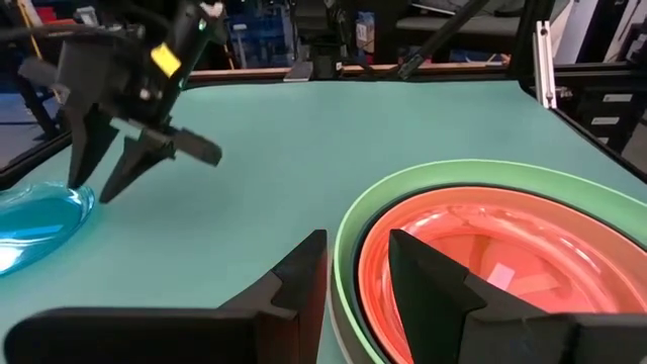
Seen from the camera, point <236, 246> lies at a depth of 29.2 cm.
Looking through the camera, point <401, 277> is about 9.1 cm away.
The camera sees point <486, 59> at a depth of 81.9 cm.
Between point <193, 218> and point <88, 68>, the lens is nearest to point <88, 68>.
